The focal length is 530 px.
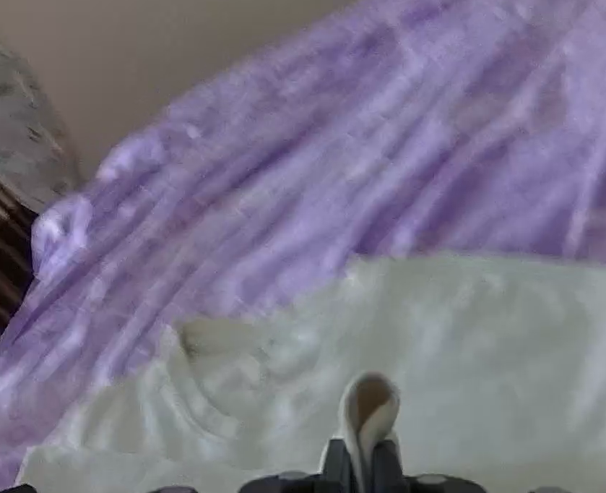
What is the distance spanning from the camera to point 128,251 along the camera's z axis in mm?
644

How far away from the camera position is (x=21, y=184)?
6.123 feet

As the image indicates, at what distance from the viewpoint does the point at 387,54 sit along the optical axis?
70.8cm

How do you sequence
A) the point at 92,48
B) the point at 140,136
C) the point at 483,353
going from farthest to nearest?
1. the point at 92,48
2. the point at 140,136
3. the point at 483,353

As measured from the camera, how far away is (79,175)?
6.669 ft

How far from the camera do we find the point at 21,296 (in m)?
1.678

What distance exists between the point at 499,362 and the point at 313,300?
0.510 ft

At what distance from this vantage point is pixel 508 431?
9.28 inches

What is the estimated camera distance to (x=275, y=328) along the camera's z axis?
1.288 feet

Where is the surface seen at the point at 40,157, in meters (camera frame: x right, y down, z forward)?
(-1.001, -0.362, 1.893)

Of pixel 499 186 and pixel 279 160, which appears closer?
pixel 499 186

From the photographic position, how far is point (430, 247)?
0.358m

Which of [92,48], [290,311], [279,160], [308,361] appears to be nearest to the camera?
[308,361]

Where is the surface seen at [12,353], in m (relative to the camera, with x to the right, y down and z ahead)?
(-0.398, 0.130, 0.654)

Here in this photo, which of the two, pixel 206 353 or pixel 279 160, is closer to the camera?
pixel 206 353

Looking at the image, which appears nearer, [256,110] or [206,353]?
[206,353]

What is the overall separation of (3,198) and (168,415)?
178.7 centimetres

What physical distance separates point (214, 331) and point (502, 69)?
14.16 inches

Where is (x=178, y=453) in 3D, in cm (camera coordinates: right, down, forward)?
(-9.0, 14.2, 35.6)

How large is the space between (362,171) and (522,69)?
0.596 ft

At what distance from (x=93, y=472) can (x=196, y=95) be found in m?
0.782

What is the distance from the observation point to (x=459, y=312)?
303mm

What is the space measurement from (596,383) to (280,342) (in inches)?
8.48
